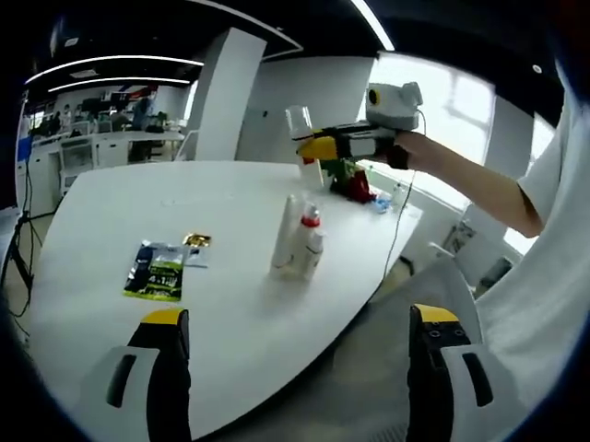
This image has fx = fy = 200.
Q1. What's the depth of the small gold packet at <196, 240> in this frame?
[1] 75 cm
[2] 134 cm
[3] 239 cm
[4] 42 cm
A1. 4

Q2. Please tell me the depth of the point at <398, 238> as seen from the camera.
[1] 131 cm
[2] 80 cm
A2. 2

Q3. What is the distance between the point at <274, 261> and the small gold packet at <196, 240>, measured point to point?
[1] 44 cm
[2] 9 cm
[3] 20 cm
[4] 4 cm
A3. 3

